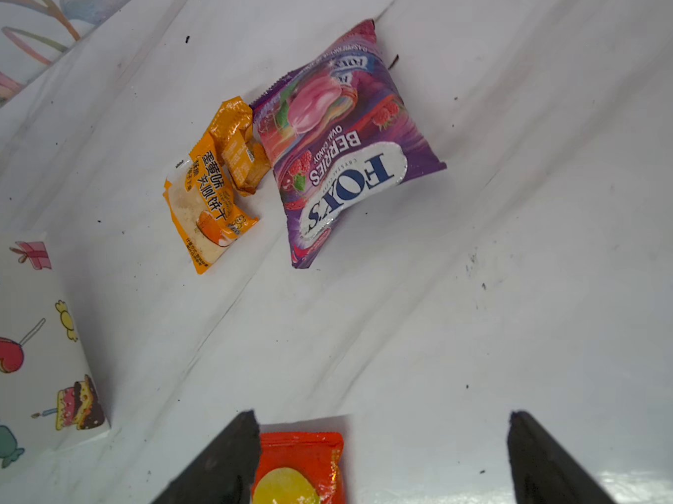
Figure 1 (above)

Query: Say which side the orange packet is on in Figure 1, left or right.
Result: Left.
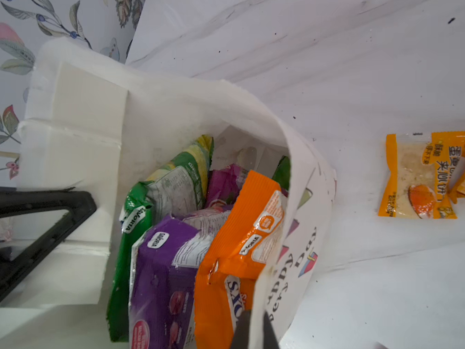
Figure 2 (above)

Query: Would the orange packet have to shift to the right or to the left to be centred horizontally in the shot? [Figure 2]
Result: Left.
